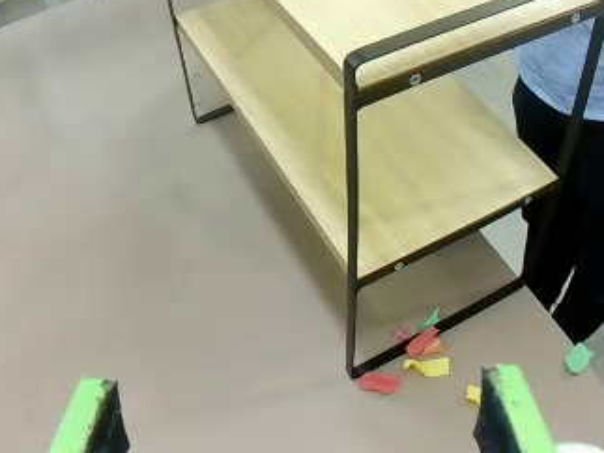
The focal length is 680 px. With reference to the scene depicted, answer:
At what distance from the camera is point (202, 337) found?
2.156ft

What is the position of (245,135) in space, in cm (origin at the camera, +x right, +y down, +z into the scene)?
(-6.8, -11.0, 82.6)

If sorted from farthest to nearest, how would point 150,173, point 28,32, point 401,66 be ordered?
1. point 28,32
2. point 150,173
3. point 401,66

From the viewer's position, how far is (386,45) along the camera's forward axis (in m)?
0.347

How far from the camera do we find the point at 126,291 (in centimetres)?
70.9

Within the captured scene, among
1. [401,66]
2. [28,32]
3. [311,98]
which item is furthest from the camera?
[28,32]

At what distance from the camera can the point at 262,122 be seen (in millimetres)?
603

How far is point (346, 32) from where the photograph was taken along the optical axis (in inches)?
15.00

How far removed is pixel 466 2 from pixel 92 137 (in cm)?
61.4

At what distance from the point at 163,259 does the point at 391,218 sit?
1.018 ft

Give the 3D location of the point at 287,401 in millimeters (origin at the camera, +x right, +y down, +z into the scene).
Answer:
(-12, 158, 603)

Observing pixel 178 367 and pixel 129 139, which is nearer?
pixel 178 367

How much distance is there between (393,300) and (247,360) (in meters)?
0.150

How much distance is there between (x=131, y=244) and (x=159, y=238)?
0.033 meters

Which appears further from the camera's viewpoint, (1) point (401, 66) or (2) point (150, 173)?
(2) point (150, 173)

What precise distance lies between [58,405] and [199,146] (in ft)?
1.171

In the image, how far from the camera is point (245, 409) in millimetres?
604

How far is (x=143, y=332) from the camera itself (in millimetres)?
672

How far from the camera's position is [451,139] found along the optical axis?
54.9 cm

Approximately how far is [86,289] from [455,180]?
41.6 cm

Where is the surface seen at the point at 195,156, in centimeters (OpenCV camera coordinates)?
(-12.9, -8.5, 82.0)

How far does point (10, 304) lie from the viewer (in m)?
0.718

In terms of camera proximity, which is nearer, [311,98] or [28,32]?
[311,98]
